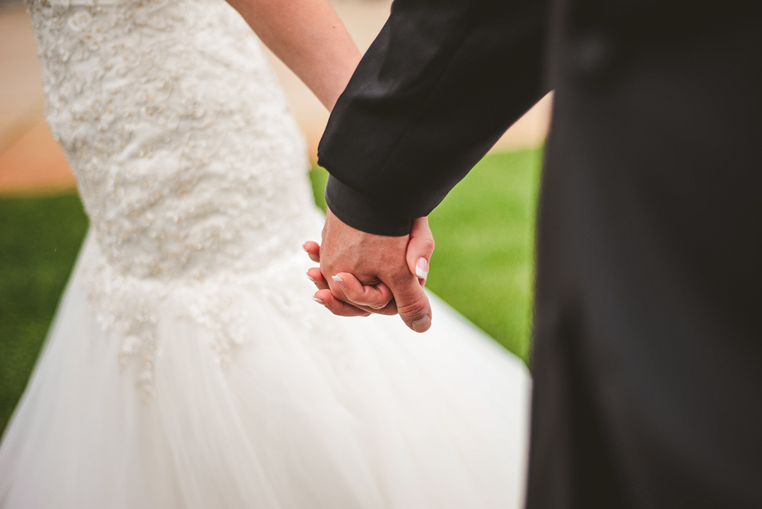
Depth of the black sleeve cuff from the viewer in millimeters?
It's 577 mm away.
